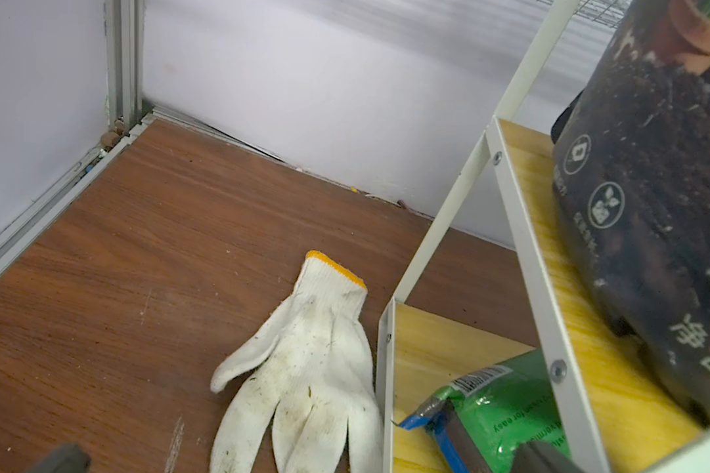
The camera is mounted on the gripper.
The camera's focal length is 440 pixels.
If the image were flipped left-to-right, on which side of the green packet at <492, 412> would the white glove be, right or left?
right
If the photo were rotated 180 degrees, which side of the green packet at <492, 412> would the white glove be on, left or right?
right
